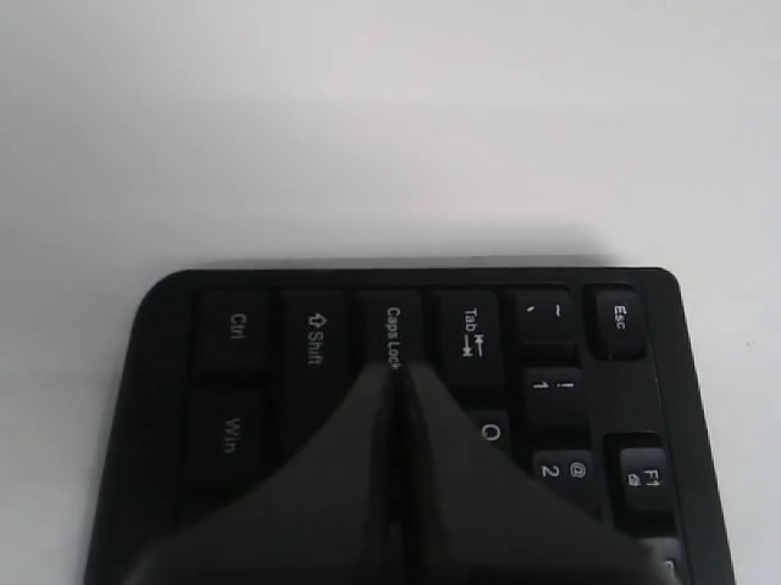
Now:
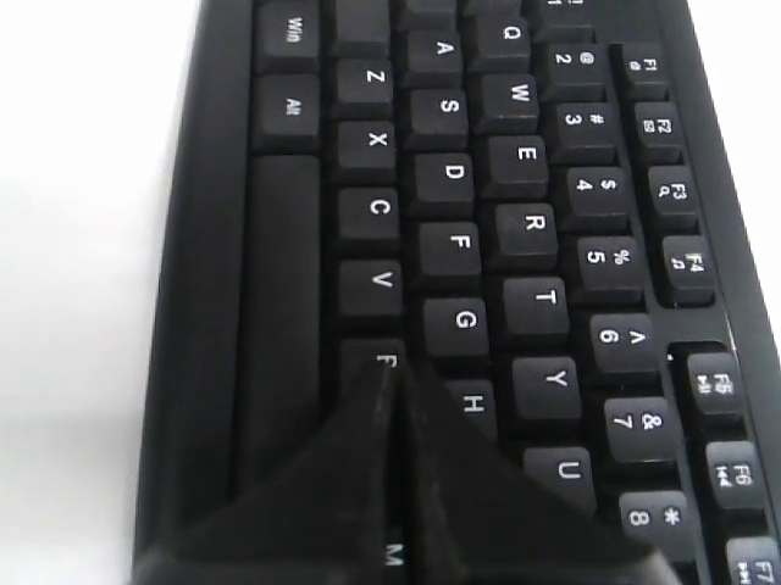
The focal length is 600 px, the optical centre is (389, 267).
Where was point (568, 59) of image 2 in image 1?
[555, 470]
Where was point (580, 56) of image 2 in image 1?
[569, 466]
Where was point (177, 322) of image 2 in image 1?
out of view
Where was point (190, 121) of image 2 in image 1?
[100, 556]
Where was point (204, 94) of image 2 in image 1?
[117, 520]
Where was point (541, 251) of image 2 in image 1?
out of view
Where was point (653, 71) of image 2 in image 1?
[654, 485]
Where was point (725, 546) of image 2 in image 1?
out of view
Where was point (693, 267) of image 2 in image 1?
out of view
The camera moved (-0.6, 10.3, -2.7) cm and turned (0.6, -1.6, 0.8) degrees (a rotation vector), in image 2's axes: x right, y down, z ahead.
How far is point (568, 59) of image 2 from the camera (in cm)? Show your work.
In image 1: (555, 470)
Lens distortion: small
Corrected for the turn = (555, 470) rotated by (-0.6, 1.6, -0.8) degrees = (577, 476)
Shift in y = 476 - 59 = 417 px
Pixels from centre = 476 - 267 = 209 px
Depth = (focal length * move down - pixels from centre * move ahead) / shift = (600 * 10.3 - 209 * (-2.7)) / 417 = (6180 - (-564.3)) / 417 = 6744.3 / 417 = 16.2 cm
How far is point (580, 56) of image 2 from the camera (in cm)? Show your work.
In image 1: (569, 466)
Lens distortion: small
Corrected for the turn = (569, 466) rotated by (-0.6, 1.6, -0.8) degrees = (591, 472)
Shift in y = 472 - 56 = 416 px
Pixels from centre = 472 - 267 = 205 px
Depth = (focal length * move down - pixels from centre * move ahead) / shift = (600 * 10.3 - 205 * (-2.7)) / 416 = (6180 - (-553.5)) / 416 = 6733.5 / 416 = 16.2 cm
